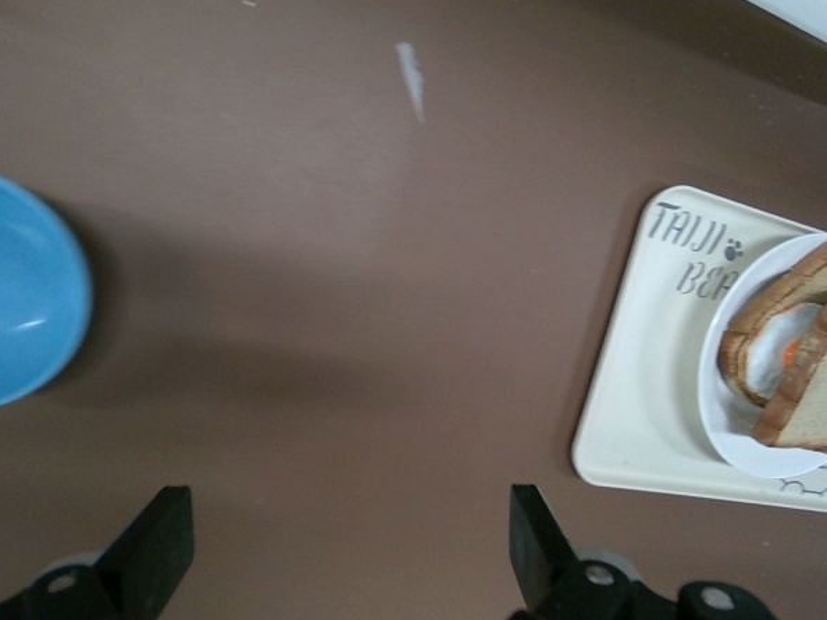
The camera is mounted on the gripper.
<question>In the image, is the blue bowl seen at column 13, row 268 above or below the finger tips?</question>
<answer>Above</answer>
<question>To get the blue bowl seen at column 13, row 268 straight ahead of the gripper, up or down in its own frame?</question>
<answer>Up</answer>
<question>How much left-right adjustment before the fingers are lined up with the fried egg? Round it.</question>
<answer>Right 0.34 meters</answer>
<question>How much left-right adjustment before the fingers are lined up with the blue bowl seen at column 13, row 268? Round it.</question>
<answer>Left 0.21 meters</answer>
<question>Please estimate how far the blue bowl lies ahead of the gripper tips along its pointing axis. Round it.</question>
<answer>0.16 meters</answer>
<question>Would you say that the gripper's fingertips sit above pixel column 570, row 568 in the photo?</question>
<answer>Yes</answer>
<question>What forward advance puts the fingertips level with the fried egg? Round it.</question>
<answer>0.29 meters</answer>
